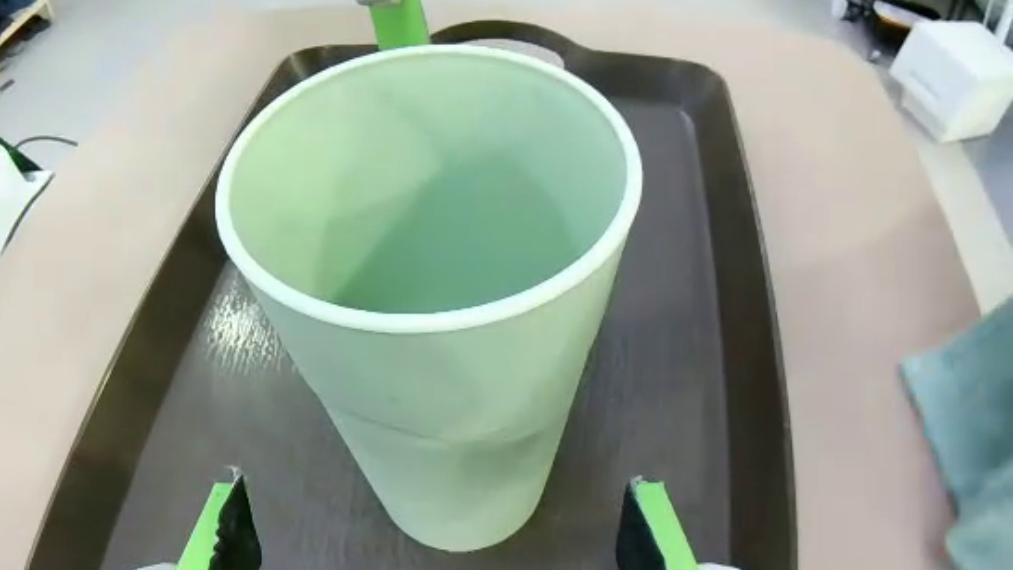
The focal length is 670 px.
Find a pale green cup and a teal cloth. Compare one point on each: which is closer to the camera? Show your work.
Pale green cup: at (429, 205), depth ~ 17.9 cm
Teal cloth: at (961, 383), depth ~ 24.5 cm
Compare the depths: 17.9 < 24.5
Closer: pale green cup
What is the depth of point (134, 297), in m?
0.34
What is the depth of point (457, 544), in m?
0.23
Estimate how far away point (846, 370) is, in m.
0.27
